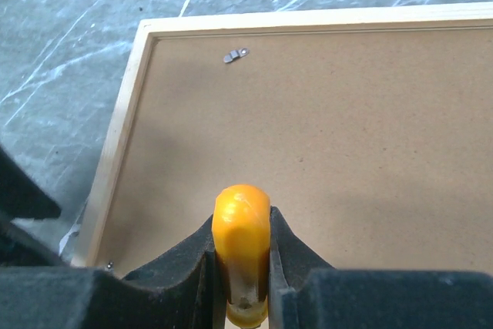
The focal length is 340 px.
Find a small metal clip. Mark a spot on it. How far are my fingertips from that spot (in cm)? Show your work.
Where the fingertips would meet: pixel (248, 214), depth ≈ 14.9 cm
Small metal clip: pixel (236, 54), depth ≈ 28.6 cm
Ahead = object depth − fingertip depth = 28.6 − 14.9 = 13.7 cm
Right of the fingertips ≈ -1.6 cm
Down from the fingertips ≈ -11.9 cm
Distance = √(ahead² + right² + down²) = √(13.7² + (-1.6)² + (-11.9)²) = 18.2 cm
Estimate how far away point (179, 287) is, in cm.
5.7
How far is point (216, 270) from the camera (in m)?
0.10
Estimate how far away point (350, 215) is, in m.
0.23
